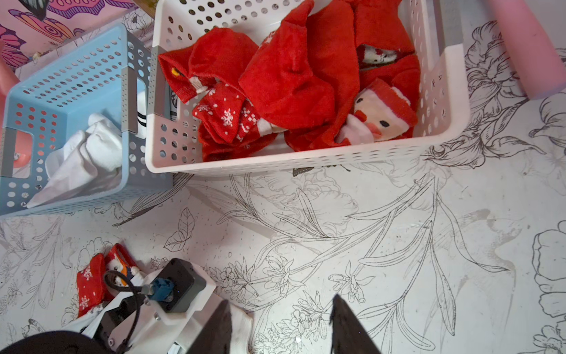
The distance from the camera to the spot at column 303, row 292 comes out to 0.258 meters.
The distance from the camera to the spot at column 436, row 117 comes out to 0.186 meters.
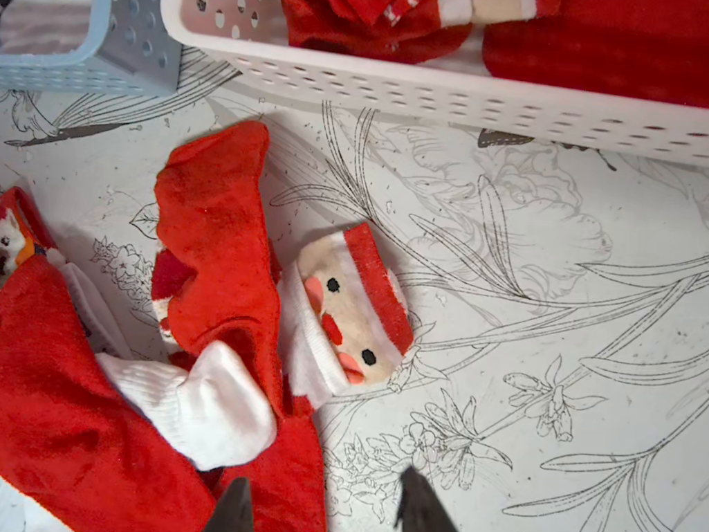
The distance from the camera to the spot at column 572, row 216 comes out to 0.244 meters.
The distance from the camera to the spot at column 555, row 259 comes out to 0.246 meters.
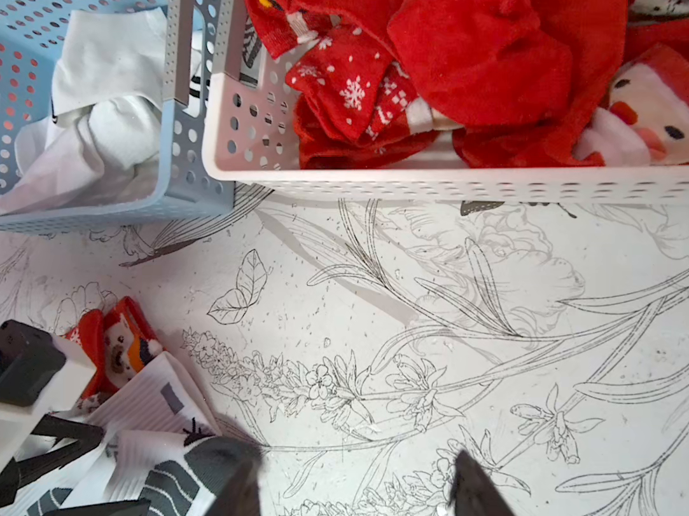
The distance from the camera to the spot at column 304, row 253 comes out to 0.325 meters.
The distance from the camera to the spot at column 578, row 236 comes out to 0.246 meters.
